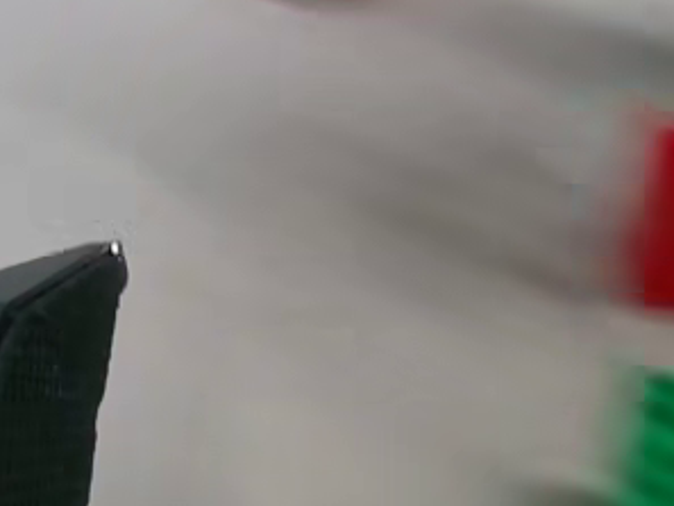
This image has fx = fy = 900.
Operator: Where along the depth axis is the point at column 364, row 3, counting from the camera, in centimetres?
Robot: 34.2
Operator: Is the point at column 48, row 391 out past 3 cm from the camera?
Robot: Yes.
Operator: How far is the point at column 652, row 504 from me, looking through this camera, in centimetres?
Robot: 13.7
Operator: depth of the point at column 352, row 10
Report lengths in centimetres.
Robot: 33.7
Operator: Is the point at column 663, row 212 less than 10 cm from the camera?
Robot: No.
